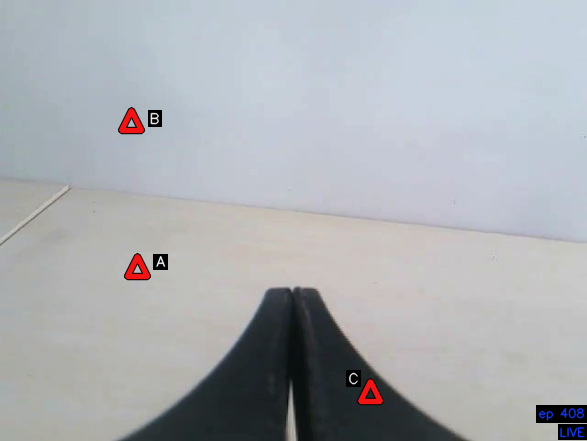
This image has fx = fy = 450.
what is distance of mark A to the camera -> approx. 541mm
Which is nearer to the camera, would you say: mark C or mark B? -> mark C
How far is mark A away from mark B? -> approx. 224mm
